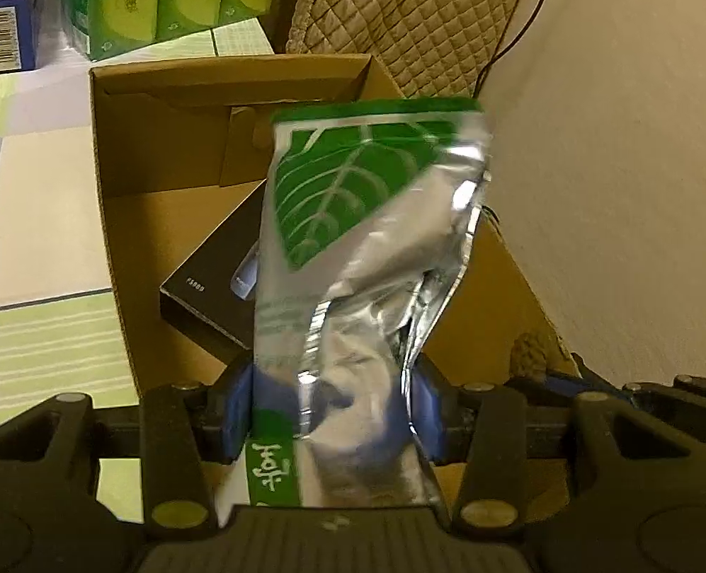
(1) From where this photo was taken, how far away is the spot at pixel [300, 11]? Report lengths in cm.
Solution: About 63.6 cm.
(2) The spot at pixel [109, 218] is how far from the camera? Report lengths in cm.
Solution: Approximately 37.6 cm.
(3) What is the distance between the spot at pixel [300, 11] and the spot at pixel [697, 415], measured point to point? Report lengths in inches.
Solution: approx 25.8 in
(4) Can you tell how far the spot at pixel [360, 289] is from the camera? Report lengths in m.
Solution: That's 0.139 m.
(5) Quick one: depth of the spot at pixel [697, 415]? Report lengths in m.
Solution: It's about 0.163 m away.
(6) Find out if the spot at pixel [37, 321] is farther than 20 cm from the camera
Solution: yes
